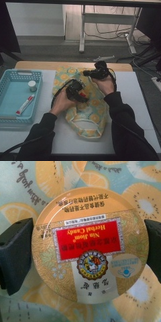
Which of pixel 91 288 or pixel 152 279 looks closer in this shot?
pixel 91 288

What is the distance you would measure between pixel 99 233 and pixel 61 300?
61mm

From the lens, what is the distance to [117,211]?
8.0 cm

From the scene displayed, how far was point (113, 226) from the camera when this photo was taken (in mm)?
79

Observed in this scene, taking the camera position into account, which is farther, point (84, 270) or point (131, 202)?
point (131, 202)

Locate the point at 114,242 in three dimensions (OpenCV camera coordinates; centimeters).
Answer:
(1.8, 0.1, 7.9)

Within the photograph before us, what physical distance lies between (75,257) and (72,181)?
0.085 meters

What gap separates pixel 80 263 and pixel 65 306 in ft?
0.157

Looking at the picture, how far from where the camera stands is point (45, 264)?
78 millimetres

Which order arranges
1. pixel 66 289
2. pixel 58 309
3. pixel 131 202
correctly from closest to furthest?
pixel 66 289 < pixel 58 309 < pixel 131 202

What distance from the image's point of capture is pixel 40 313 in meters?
0.104

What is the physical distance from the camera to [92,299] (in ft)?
0.258

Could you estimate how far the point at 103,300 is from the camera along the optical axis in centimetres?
7.9

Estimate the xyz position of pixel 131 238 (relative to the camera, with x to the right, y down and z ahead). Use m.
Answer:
(0.028, -0.002, 0.080)

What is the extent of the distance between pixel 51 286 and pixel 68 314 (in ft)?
0.136

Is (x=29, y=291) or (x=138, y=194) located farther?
(x=138, y=194)

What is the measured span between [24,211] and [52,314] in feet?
0.280

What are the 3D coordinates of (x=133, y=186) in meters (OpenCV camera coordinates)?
(0.050, -0.052, 0.139)

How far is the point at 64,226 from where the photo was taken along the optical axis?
0.262 feet

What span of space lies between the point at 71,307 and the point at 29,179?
112 mm

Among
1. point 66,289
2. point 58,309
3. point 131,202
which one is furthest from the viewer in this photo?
point 131,202

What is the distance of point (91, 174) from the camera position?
0.138 meters

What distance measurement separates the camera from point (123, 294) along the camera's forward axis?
11.1 cm
